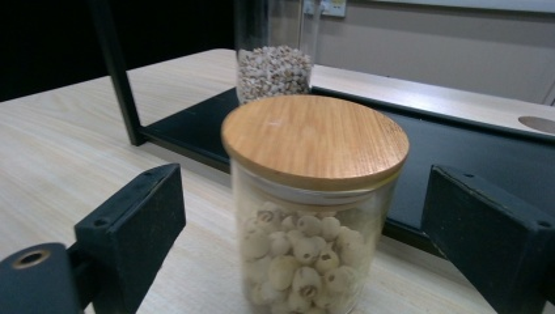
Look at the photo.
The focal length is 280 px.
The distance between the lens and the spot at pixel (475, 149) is 0.285 m.
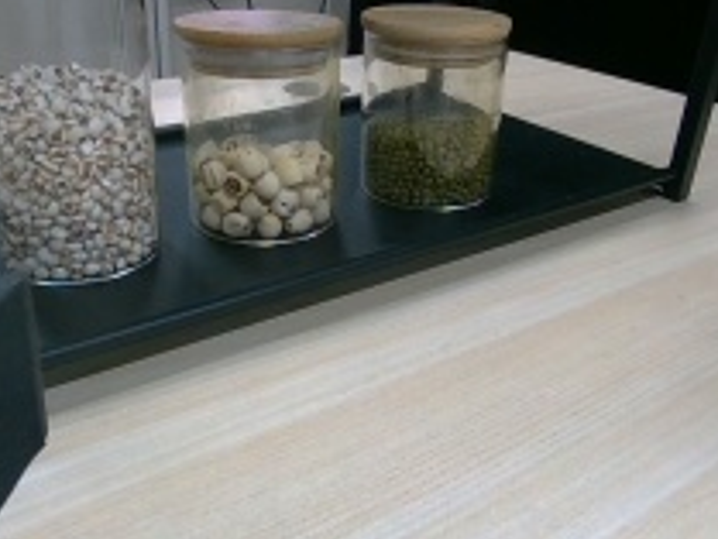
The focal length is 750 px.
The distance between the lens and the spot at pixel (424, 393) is 0.247 m.
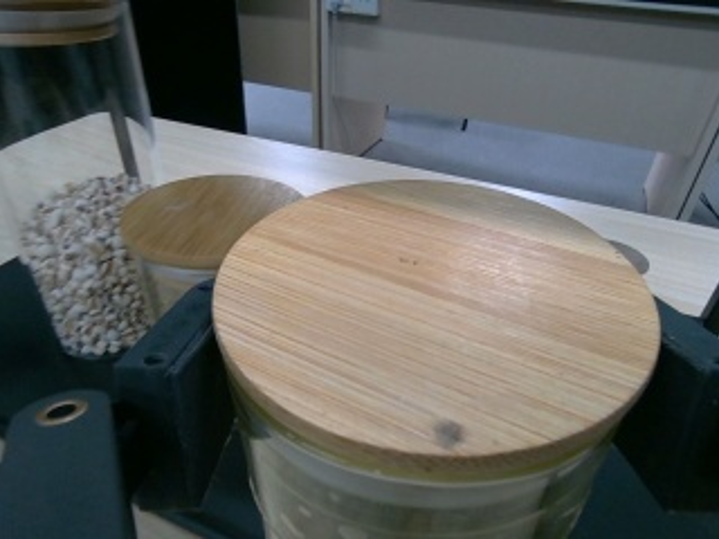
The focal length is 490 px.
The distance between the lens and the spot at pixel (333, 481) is 0.062 m.
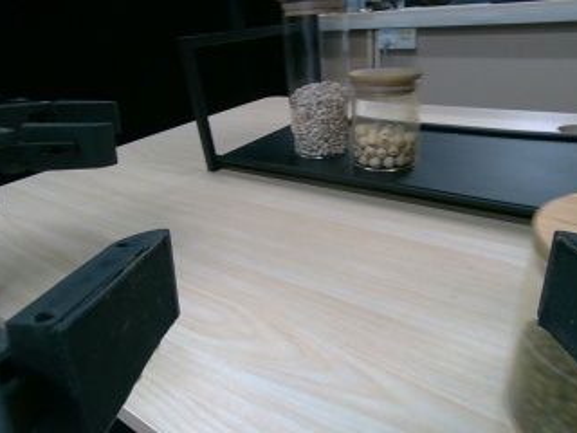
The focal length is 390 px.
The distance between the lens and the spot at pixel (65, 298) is 0.066 m.
